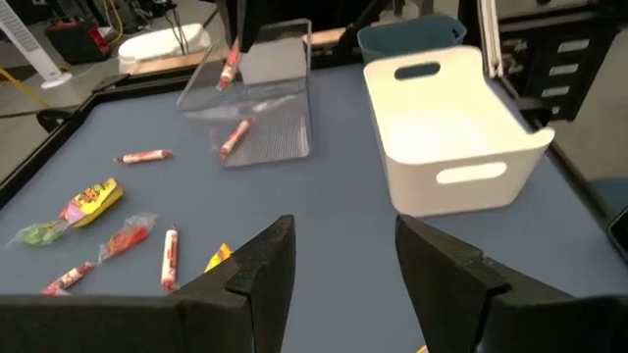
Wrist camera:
Find the gripper-frame vertical offset from the pointing axis to the white plastic bin near x=439, y=103. Measure in inches. Number only. Positive means up.
+0.3
What's the distance from my viewpoint to the yellow packet near x=92, y=201 in inches? Number only.
15.7
Lateral shift needed to align the end effector with the yellow packet near x=92, y=201 in inches? Number only. Use signs: + is left.
+11.6
In the direction the fingers point, how far is the pink-red candy roll near x=155, y=155 ahead of the jaws in inches? Number only.
13.9
what sideways move puts the gripper in line with the white plastic bin near x=439, y=103 in inches? Number only. Positive means left.
-5.9
left or right for the pink-red candy roll near x=155, y=155
left
